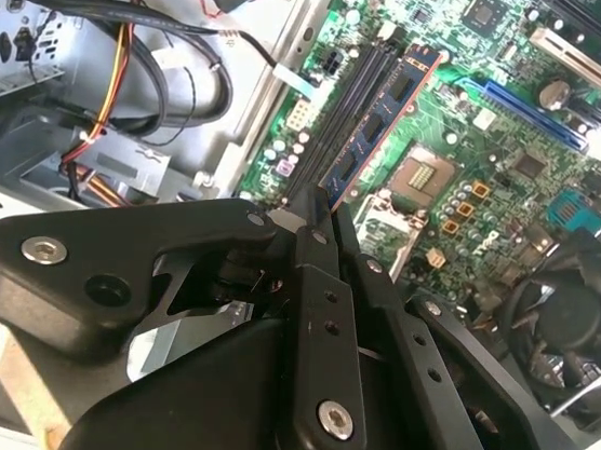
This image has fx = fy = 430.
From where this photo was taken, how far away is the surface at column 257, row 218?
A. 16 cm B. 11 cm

B.

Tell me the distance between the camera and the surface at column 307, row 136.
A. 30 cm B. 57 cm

A.

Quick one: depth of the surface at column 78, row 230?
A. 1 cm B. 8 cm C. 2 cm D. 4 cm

B.

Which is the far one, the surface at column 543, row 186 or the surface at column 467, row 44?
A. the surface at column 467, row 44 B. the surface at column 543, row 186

B.

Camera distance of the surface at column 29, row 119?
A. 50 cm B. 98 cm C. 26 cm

C.

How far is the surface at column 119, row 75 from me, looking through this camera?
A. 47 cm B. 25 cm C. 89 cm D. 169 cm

B.

